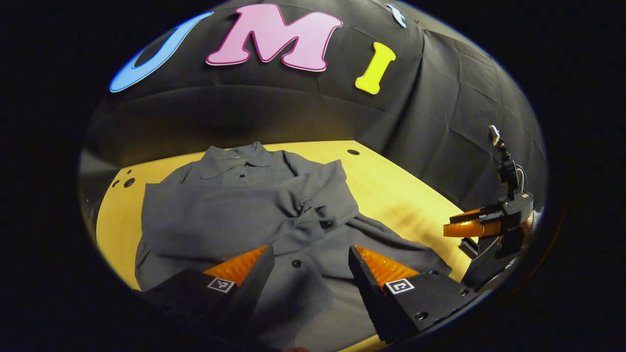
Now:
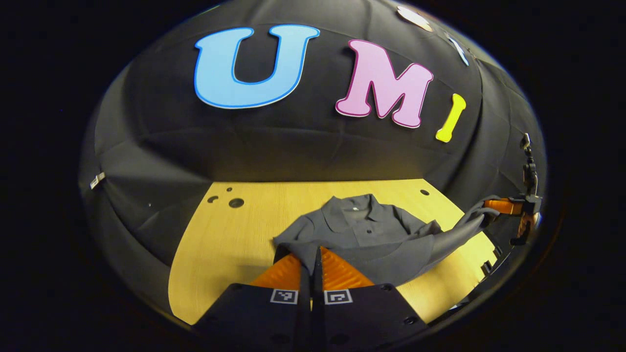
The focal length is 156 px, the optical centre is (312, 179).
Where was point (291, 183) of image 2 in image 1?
[183, 156]
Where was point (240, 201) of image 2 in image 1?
[133, 180]
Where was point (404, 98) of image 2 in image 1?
[298, 41]
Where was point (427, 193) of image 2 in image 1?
[357, 153]
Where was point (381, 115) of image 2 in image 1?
[265, 59]
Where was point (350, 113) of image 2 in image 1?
[224, 62]
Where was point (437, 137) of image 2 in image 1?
[357, 85]
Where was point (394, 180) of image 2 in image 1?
[310, 142]
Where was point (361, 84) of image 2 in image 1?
[239, 35]
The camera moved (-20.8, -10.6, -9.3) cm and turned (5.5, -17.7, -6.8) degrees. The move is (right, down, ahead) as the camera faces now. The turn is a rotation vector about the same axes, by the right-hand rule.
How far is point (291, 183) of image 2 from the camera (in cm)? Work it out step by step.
In image 1: (183, 156)
Lens distortion: too large to triangulate
Estimated depth ≈ 61.1 cm
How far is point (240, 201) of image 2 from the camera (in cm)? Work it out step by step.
In image 1: (133, 180)
Lens distortion: too large to triangulate
Estimated depth ≈ 48.8 cm
